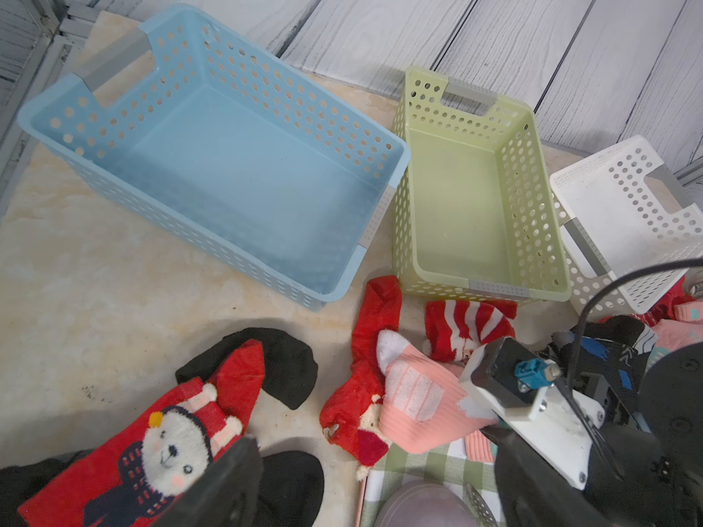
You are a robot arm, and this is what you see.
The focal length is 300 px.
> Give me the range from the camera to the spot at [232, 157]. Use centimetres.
The spot at [232, 157] sits about 38.2 cm away.
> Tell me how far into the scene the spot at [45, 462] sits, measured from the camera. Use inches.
It's 8.6 in away.
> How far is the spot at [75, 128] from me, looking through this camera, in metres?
Approximately 0.294 m.
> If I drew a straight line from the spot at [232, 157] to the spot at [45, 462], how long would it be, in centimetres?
Best guess: 31.1 cm.
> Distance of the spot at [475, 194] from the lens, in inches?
Somewhere near 18.0 in.
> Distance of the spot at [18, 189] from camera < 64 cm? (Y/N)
Y
